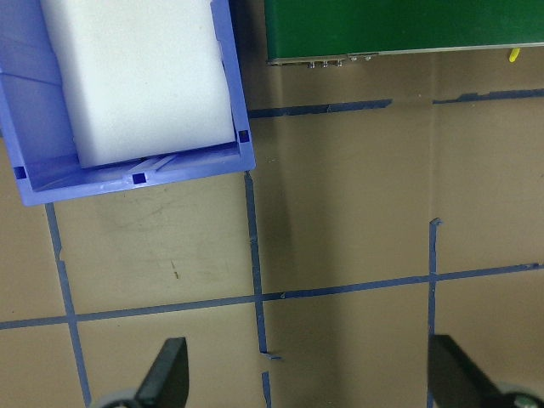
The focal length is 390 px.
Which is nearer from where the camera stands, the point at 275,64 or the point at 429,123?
the point at 275,64

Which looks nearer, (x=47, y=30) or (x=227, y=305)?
(x=47, y=30)

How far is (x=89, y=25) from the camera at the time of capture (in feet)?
1.33

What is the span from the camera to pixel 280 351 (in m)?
0.55

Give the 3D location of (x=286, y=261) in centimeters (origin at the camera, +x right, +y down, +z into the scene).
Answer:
(1.5, 7.5, 51.8)

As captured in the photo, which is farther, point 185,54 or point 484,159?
point 484,159

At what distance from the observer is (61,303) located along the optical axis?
0.51m

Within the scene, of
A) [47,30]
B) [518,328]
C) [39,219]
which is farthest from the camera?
[518,328]

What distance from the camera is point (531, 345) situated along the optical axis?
1.896ft

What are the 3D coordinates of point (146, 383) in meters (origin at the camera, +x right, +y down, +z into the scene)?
(-0.037, 0.052, 0.113)

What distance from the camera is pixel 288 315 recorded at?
53.6 centimetres

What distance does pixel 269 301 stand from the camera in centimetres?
52.9

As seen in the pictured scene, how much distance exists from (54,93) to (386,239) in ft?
1.38

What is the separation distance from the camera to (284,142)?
484 mm

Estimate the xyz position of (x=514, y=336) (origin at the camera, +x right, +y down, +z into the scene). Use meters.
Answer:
(0.349, 0.193, 0.572)

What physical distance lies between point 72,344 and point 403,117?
0.52 meters

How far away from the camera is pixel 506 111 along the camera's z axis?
0.50m

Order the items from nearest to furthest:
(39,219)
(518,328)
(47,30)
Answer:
1. (47,30)
2. (39,219)
3. (518,328)

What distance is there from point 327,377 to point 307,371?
0.03 metres

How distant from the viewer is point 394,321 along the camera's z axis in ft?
1.81

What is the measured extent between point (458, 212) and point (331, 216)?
171mm

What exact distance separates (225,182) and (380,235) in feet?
0.70

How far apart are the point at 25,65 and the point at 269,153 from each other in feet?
0.86
